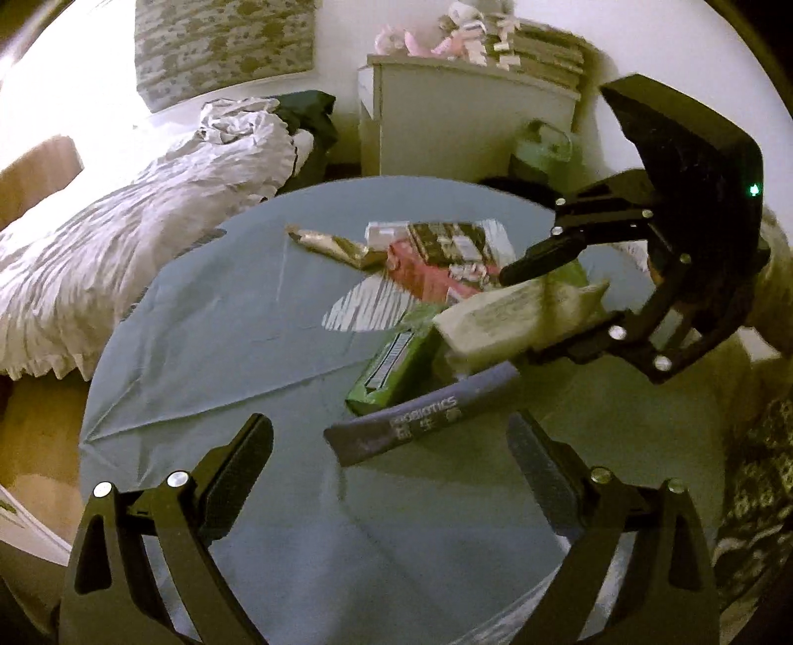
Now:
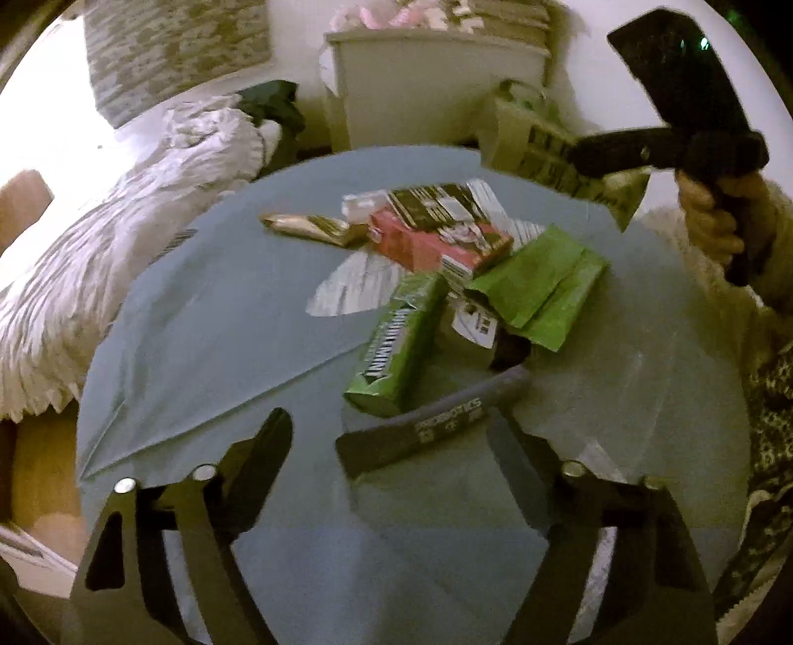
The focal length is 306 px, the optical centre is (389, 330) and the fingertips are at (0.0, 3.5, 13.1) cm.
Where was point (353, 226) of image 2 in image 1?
[372, 252]
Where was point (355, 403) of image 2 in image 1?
[353, 408]
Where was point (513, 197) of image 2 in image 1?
[524, 238]
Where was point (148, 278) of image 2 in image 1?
[173, 269]
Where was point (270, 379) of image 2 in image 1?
[280, 379]
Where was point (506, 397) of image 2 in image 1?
[483, 403]
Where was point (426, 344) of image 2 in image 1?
[423, 365]
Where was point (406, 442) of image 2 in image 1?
[387, 438]
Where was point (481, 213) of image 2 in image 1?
[490, 254]
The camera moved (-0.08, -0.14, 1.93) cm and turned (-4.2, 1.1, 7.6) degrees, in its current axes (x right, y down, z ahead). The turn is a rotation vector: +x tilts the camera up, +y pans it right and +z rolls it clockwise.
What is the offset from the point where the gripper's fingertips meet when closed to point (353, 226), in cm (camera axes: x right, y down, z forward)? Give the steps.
Same point in image 1: (372, 252)
Lens distortion: small
Corrected for the turn = (372, 252) rotated by (4.2, -1.1, -7.6) degrees = (354, 231)
Disparity in y = 231 − 226 = 5 px, too small to triangulate
Depth by eye ≈ 21.6 cm
Right of the camera ≈ -2.7 cm
Down from the camera ≈ -7.7 cm
Offset = (right, down, depth) − fingertips = (-2.7, -7.7, 21.6) − (0.0, 3.5, 13.1) = (-2.7, -11.2, 8.5) cm
Is that point where the fingertips would close? no
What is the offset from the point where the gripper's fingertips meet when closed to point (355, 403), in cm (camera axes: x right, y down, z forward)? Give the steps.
Same point in image 1: (353, 408)
Lens distortion: too large to triangulate
Depth by eye ≈ 13.6 cm
Right of the camera = (x − centre x) × depth / focal length = (355 − 389) × 13.6 / 306 = -1.5 cm
Down from the camera = (y − centre y) × depth / focal length = (403 − 330) × 13.6 / 306 = 3.2 cm
Offset = (right, down, depth) − fingertips = (-1.5, 3.2, 13.6) − (0.0, 3.5, 13.1) = (-1.5, -0.3, 0.5) cm
Is that point where the fingertips would close? maybe
